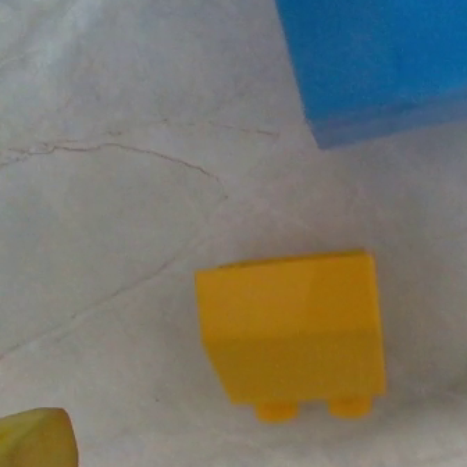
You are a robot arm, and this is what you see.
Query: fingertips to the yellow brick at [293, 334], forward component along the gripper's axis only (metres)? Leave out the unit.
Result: 0.013
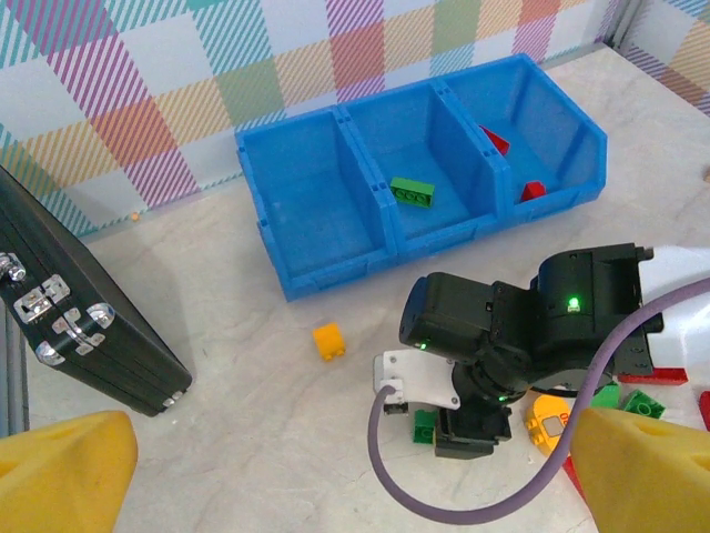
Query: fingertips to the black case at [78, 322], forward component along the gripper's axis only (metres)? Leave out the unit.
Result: 0.228
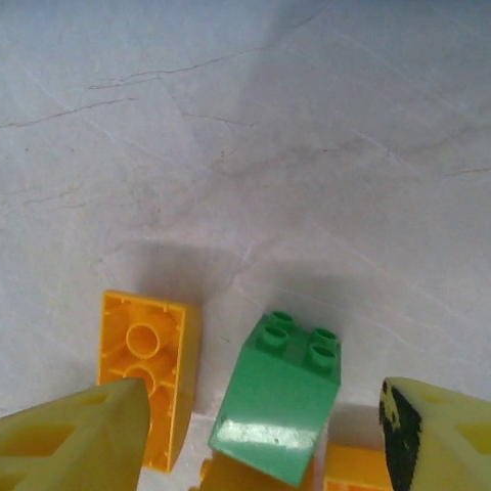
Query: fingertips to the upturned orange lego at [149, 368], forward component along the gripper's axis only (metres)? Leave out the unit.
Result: 0.040
